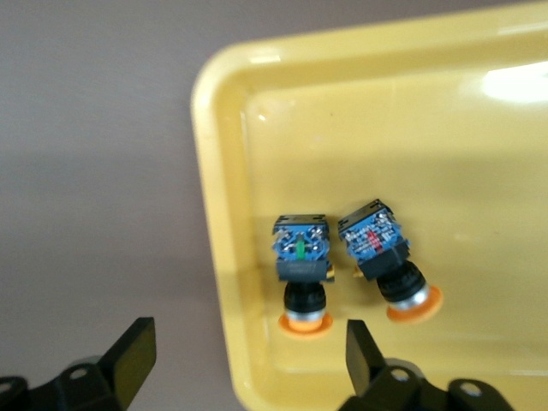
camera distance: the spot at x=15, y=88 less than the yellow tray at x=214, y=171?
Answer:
no
